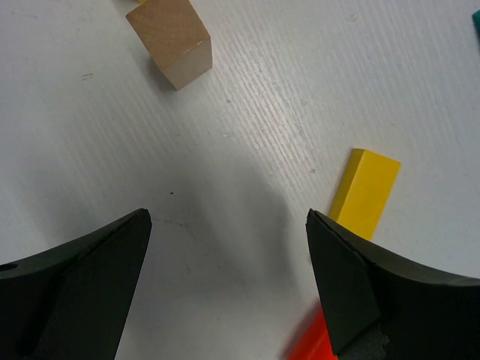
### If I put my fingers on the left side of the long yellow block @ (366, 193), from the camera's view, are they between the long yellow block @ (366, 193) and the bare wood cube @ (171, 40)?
yes

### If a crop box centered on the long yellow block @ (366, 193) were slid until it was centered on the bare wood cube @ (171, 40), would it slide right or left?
left

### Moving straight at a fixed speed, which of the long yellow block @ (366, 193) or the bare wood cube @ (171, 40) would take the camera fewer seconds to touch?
the bare wood cube

